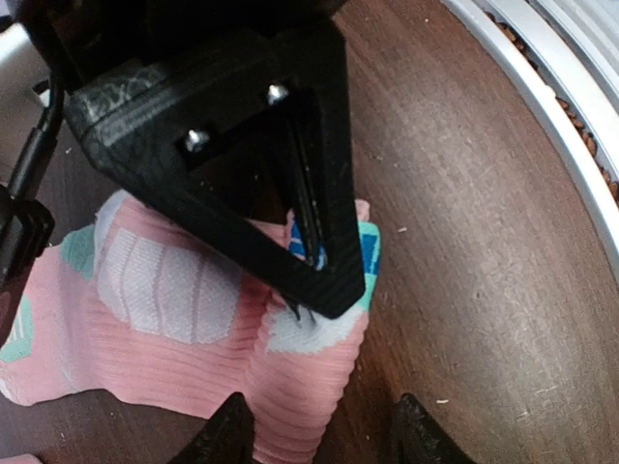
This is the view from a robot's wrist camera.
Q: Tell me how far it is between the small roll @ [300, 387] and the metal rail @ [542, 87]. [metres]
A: 0.155 m
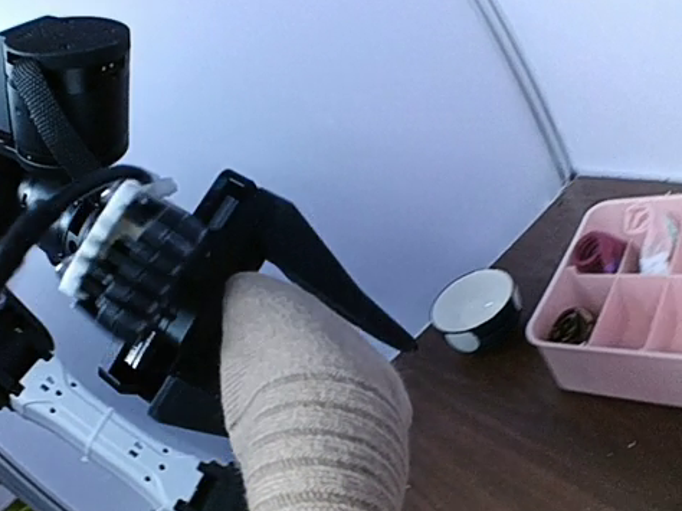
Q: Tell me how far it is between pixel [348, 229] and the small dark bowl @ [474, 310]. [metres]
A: 0.221 m
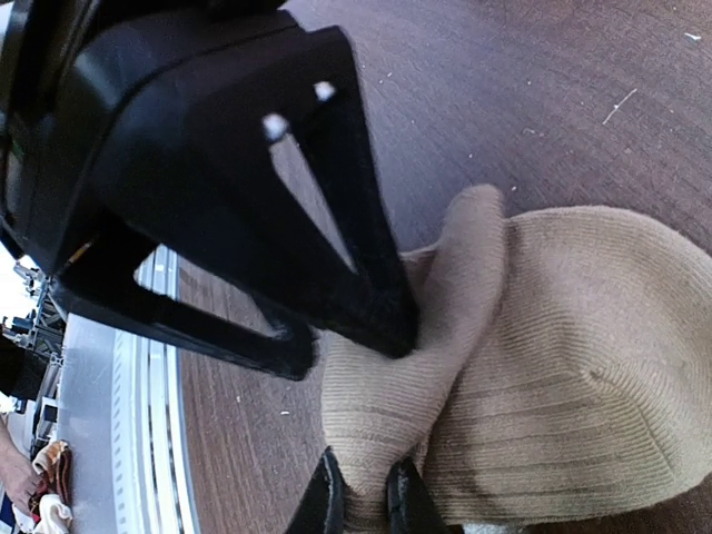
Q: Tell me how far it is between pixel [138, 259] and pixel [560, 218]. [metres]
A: 0.106 m
